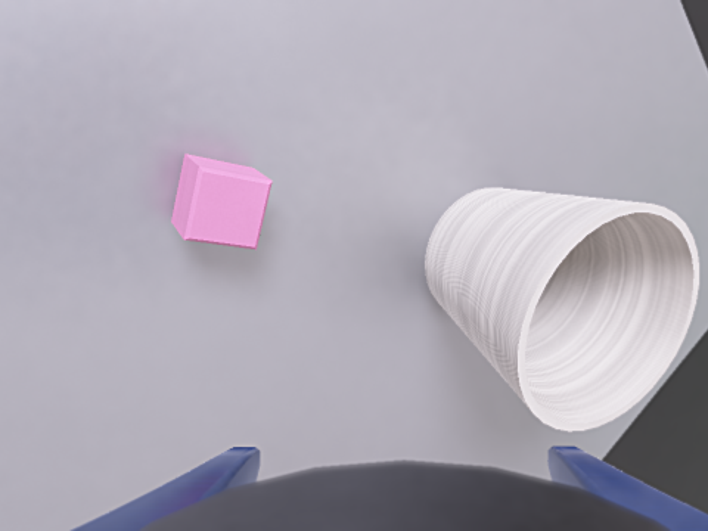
end effector centering move for the cube: left by 57 millimeters / up by 37 millimeters
measured fingertip distance to the cup: 172 millimeters
closest to end effector among the spot at column 556, row 275 and the spot at column 216, row 416: the spot at column 216, row 416
fingertips to the cube along approach axis: 87 millimeters
